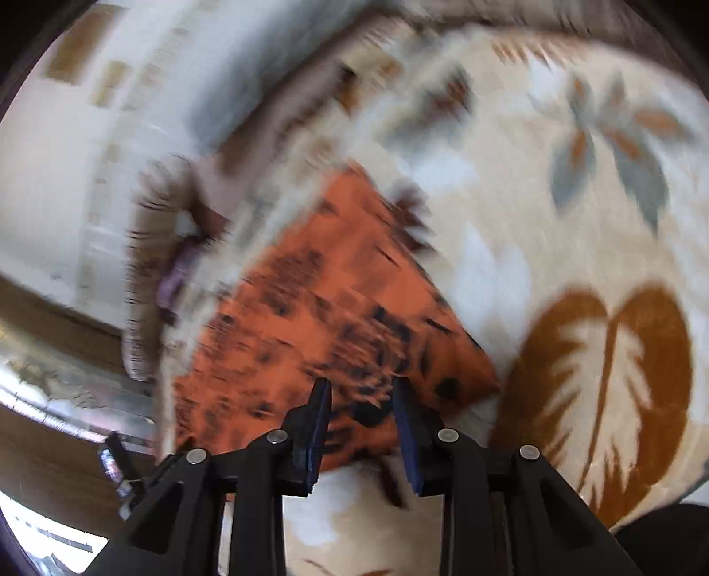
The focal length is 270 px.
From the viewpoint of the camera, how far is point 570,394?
98 mm

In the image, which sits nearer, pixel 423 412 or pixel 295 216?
pixel 423 412

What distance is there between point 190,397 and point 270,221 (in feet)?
1.050

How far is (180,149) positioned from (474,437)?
103.4 cm

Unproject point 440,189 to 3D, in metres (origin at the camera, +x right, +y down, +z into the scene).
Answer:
(0.067, -0.100, 0.201)

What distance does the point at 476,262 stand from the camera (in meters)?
0.160

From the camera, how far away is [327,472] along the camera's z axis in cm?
17.1

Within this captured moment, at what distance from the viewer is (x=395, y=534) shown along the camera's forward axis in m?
0.124

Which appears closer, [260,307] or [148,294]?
[260,307]

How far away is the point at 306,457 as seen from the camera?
0.071 meters

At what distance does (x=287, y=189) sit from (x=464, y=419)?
1.418ft

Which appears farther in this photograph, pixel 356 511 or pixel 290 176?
pixel 290 176

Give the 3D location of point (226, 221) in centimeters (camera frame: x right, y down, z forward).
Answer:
(-34.0, -23.0, 60.9)

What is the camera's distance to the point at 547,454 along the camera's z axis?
0.095 meters

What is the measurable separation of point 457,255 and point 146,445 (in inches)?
52.13

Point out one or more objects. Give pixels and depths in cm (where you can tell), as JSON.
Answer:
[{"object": "blanket", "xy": [576, 222], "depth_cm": 11.5}, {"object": "orange cloth", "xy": [310, 310]}]

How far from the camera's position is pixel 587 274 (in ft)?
0.348

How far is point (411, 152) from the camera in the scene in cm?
24.1
